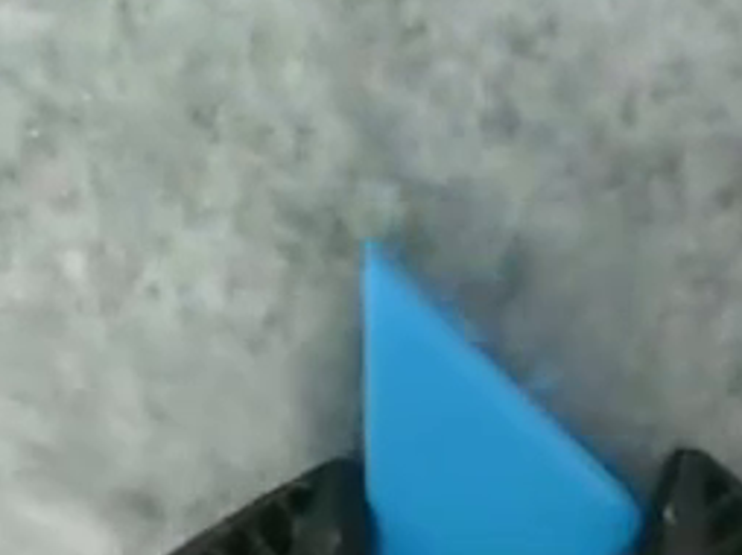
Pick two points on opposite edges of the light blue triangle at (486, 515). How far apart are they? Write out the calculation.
Actual span ≈ 2.3 cm
Edge pixels: (376, 518), (639, 513)
Apparent span = sqrt((639 - 376)^2 + (518 - 513)^2) = 263 px
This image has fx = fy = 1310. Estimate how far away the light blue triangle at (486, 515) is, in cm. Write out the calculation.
Depth = focal length * actual span / apparent span = 1310 * 2.3 / 263 = 11.5 cm
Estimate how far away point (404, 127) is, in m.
0.114
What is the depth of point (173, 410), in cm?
12.0
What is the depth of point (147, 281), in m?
0.117
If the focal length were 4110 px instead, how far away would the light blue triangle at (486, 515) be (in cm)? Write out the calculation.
Depth = focal length * actual span / apparent span = 4110 * 2.3 / 263 = 35.9 cm
